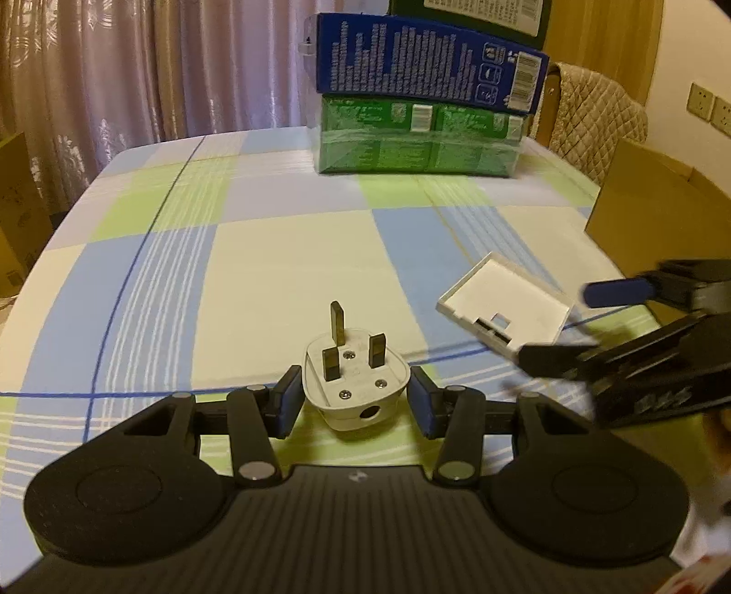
<question>Please determine whether the checked tablecloth located at x=283, y=256 is closer to the camera than pixel x=468, y=412.</question>
<answer>Nope</answer>
<question>Is distance camera to pixel x=181, y=443 smaller than 5 cm?</question>
<answer>Nope</answer>
<question>Compare the depth of pixel x=574, y=123 and pixel x=470, y=37. Which is farther?</question>
<answer>Pixel x=574, y=123</answer>
<question>am i right that pixel x=392, y=150 is further from camera than pixel x=152, y=253</question>
<answer>Yep</answer>
